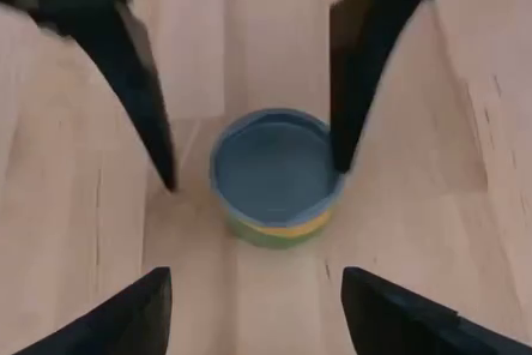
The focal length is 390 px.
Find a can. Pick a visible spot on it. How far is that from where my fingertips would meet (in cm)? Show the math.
Where the fingertips would meet: at (263, 282), depth: about 10.9 cm
Can: at (274, 176), depth: about 18.2 cm
Forward = object depth - fingertip depth = 18.2 - 10.9 = 7.3 cm
Right of the fingertips: about 1.3 cm
Down from the fingertips: about -3.7 cm
Distance = sqrt(forward^2 + right^2 + down^2) = sqrt(7.3^2 + 1.3^2 + (-3.7)^2) = 8.3 cm
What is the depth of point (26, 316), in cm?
20.3
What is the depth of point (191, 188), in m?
0.22
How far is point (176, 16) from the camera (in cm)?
27.1
